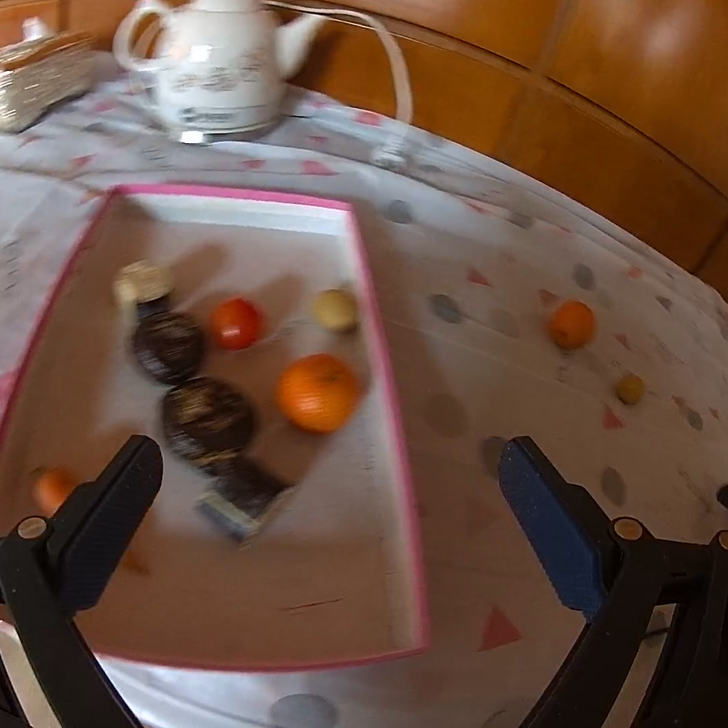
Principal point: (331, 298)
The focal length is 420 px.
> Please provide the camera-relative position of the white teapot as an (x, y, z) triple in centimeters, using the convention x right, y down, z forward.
[-11.0, -25.2, 34.7]
